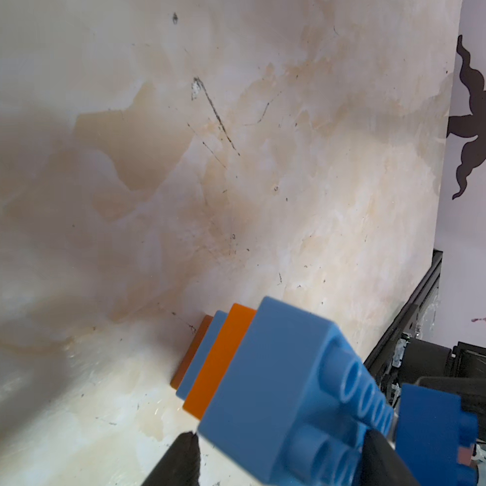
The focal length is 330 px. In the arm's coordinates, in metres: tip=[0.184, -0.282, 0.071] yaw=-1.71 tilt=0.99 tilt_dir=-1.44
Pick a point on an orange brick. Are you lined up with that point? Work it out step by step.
Orange brick: pixel (177, 374)
Where the gripper would land if it went straight down: (152, 386)
Offset right in the picture ≈ 0.012 m
Offset up in the picture ≈ -0.001 m
Picture right, in the arm's axes = (cos(yaw), sin(yaw)) = (cos(-1.71), sin(-1.71)) = (-0.139, -0.990)
Picture up, in the arm's axes = (-sin(yaw), cos(yaw)) = (0.990, -0.139)
Move = offset right × picture right + offset up × picture up = 0.012 × (-0.139, -0.990) + (-0.001) × (0.990, -0.139) = (-0.003, -0.012) m
Target = tip + move = (0.184, -0.282) + (-0.003, -0.012) = (0.181, -0.294) m
Distance to move = √((-0.003)² + (-0.012)²) = 0.012 m
Lined up (within 0.02 m)? 0.012 < 0.02, so yes
